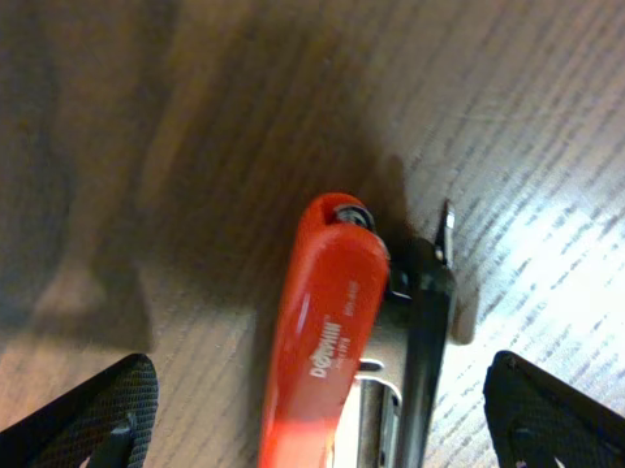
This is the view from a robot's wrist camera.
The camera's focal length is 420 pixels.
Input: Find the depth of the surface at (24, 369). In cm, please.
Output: 10.8 cm from the camera.
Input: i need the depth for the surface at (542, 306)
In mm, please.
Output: 101 mm from the camera.
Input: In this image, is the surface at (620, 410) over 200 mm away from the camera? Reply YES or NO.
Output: NO.
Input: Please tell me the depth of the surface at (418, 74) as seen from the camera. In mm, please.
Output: It's about 83 mm away.
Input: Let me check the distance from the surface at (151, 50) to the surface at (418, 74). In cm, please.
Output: Roughly 5.2 cm.
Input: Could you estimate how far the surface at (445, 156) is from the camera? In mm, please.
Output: It's roughly 88 mm from the lens.
